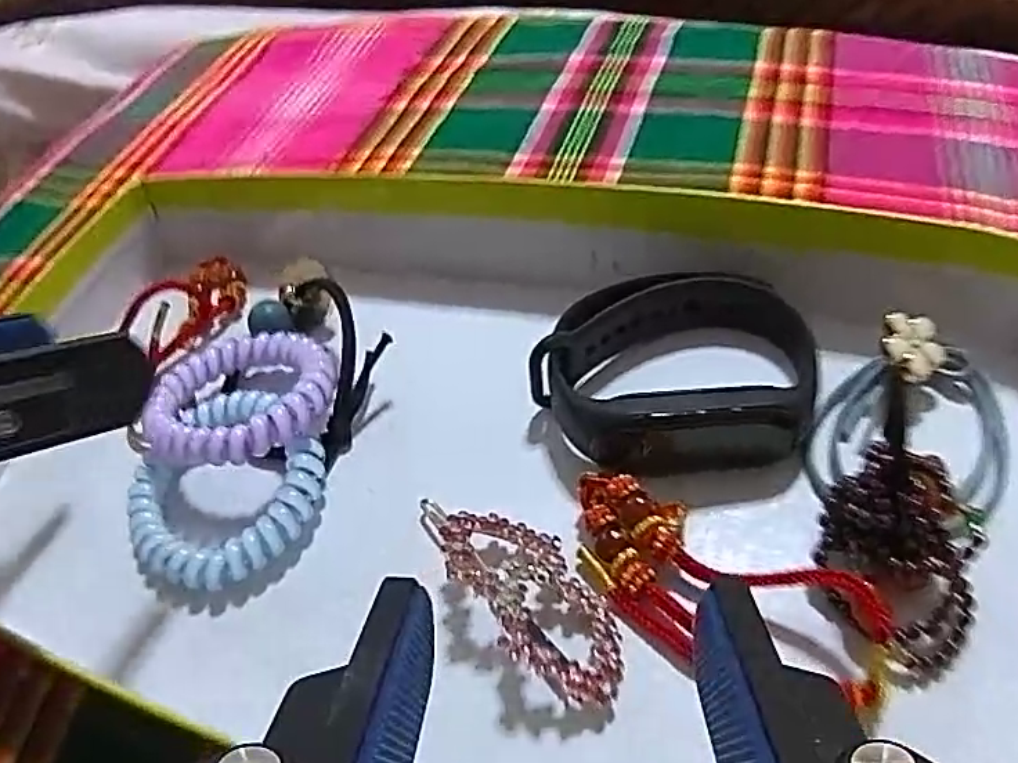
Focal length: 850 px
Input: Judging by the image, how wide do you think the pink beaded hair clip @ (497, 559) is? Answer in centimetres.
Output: Around 1.8cm.
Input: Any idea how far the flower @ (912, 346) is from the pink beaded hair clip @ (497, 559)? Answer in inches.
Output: Around 4.2in.
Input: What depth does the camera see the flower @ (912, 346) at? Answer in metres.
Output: Around 0.186m.
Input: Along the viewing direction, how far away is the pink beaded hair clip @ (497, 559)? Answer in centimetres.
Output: Around 17.4cm.
